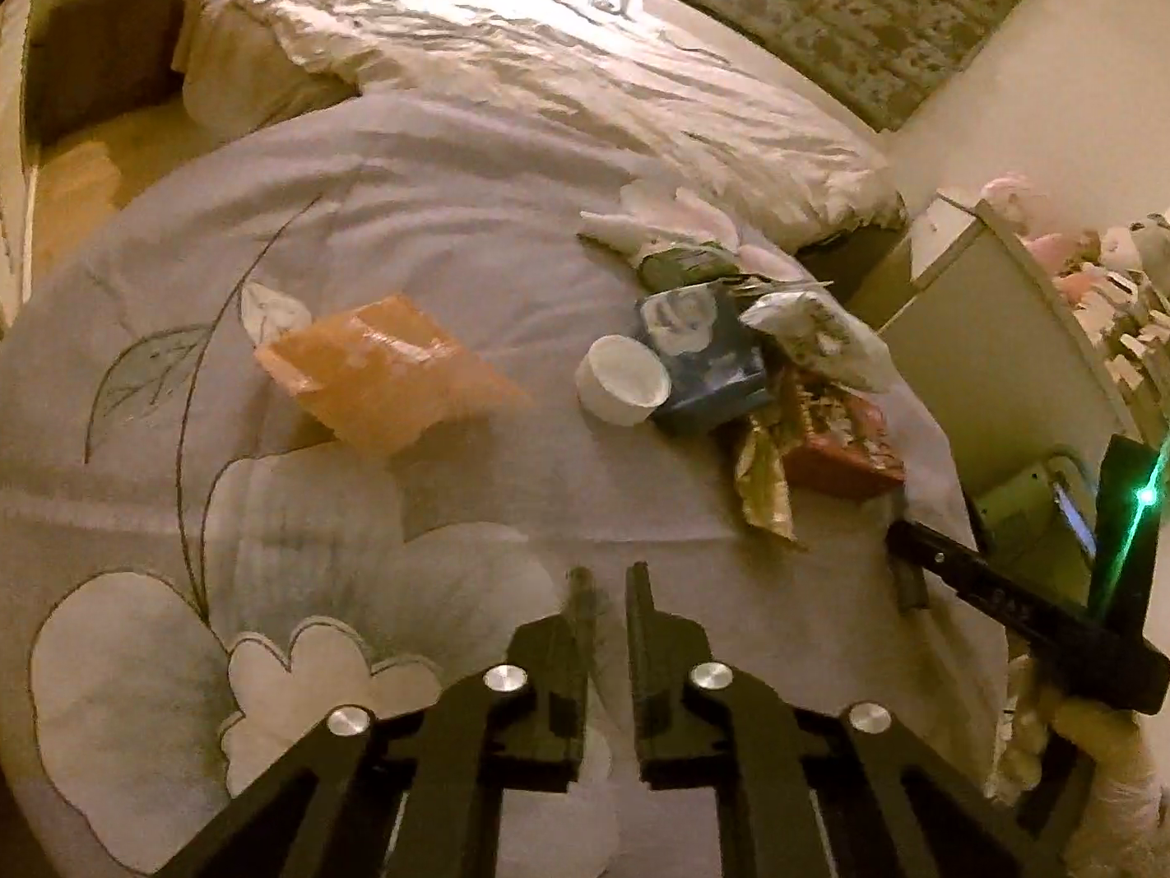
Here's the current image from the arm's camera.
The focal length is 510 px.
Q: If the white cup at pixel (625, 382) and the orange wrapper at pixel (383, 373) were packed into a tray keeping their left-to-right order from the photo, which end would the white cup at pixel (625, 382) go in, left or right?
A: right
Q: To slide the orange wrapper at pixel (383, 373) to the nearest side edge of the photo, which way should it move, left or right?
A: left
